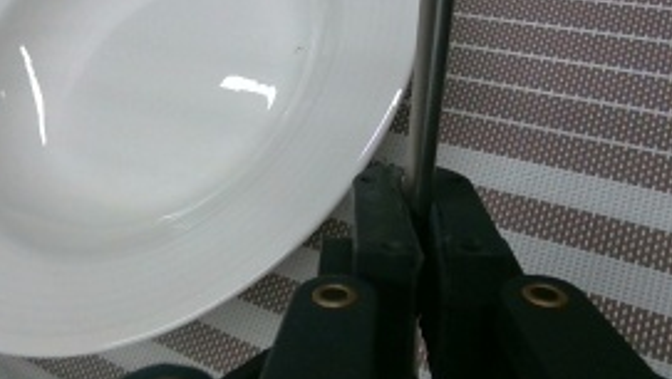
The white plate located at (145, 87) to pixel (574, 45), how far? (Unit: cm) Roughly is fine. ~16 centimeters
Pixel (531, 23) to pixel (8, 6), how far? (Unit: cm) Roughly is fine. ~21 centimeters
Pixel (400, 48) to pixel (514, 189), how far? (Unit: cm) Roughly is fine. ~5 centimeters
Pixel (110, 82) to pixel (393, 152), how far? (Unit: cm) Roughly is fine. ~12 centimeters
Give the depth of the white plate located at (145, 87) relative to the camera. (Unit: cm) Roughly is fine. ~21 centimeters
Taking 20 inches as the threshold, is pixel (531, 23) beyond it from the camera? Nope
